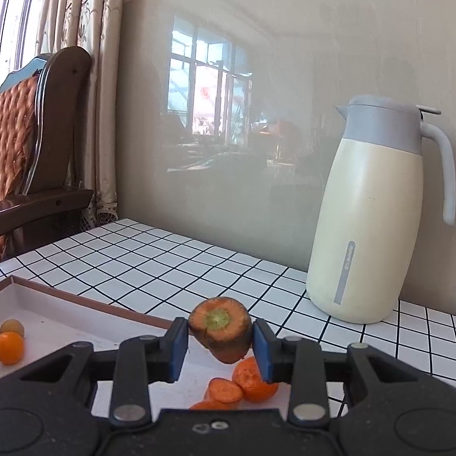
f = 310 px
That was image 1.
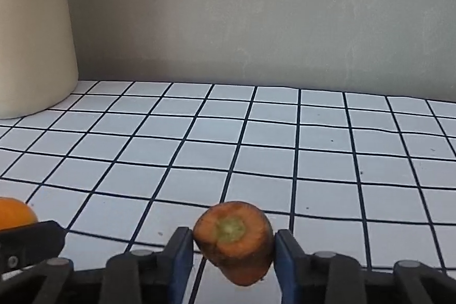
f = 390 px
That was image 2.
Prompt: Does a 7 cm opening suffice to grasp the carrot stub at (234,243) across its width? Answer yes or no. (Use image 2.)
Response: Yes

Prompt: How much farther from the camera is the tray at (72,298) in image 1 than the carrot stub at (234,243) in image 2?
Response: 14.5 cm

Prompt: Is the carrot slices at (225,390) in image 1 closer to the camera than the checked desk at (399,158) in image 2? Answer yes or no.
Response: Yes

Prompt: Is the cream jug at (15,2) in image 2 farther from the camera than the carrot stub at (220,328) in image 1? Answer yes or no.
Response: Yes

